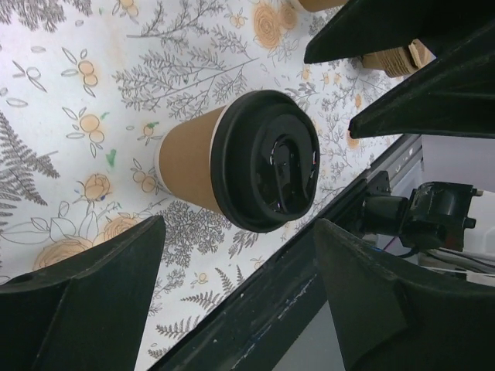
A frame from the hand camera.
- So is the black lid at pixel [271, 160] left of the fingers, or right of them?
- It's right for the black lid at pixel [271, 160].
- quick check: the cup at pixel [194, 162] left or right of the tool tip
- I'm going with left.
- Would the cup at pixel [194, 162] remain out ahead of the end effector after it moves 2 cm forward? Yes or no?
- yes
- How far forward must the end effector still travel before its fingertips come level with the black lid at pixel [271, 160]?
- The black lid at pixel [271, 160]: 40 mm.
